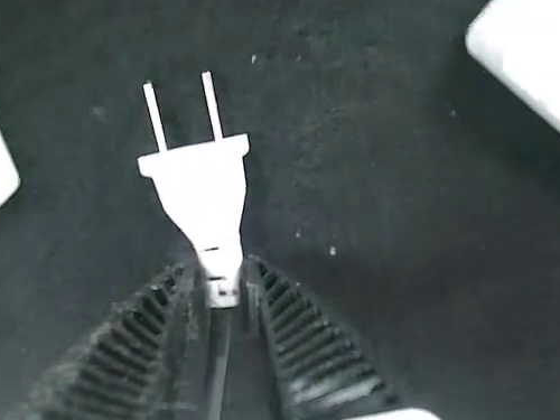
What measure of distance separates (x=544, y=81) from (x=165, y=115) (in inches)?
2.99

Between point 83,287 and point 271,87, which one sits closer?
point 271,87

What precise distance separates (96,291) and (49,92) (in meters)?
0.06

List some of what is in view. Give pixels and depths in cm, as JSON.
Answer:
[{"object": "white two-prong plug", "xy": [197, 169], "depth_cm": 11.7}]

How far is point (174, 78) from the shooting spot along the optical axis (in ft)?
0.36

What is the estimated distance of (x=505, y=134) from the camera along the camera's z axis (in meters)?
0.12

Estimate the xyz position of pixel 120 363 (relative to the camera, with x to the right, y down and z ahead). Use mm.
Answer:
(-29, 28, 90)

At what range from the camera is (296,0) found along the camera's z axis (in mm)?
104

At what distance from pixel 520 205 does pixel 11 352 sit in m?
0.14

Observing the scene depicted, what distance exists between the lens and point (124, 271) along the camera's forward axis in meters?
0.13

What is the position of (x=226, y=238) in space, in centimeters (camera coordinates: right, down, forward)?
(-1.3, 0.7, 12.3)

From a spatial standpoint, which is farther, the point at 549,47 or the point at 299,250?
the point at 299,250

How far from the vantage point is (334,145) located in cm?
11.9

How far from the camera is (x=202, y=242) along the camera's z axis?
122mm

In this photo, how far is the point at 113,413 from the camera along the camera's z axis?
8.0 centimetres

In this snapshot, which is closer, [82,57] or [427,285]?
[82,57]

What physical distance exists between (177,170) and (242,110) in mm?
20

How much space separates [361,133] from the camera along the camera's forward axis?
0.12 meters
